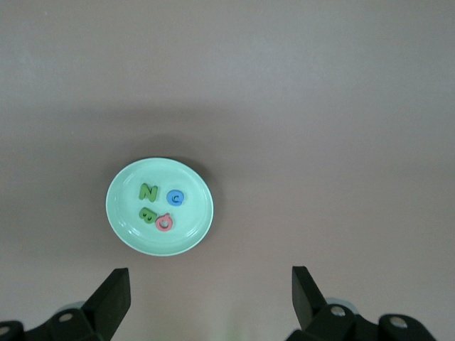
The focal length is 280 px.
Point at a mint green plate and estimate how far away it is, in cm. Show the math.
Pixel: (138, 206)
Opposite edges: (106, 207), (212, 207)
Size in the image = 212 - 106 = 106 px
True size ~ 19.6 cm
Distance from the camera = focal length * true size / size in the image = 280 * 19.6 / 106 = 51.8 cm
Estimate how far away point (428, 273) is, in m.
0.597
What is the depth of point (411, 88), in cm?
48.4
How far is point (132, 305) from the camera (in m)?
0.599
